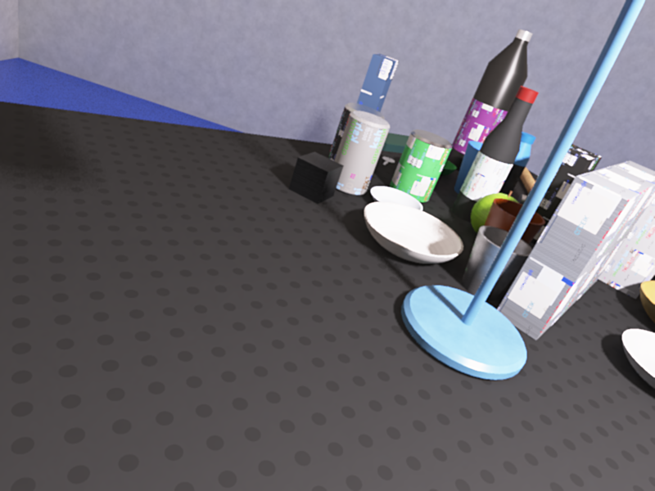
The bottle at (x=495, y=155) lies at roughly 79 cm from the camera.
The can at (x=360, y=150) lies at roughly 75 cm from the camera.
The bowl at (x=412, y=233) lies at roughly 72 cm from the camera.
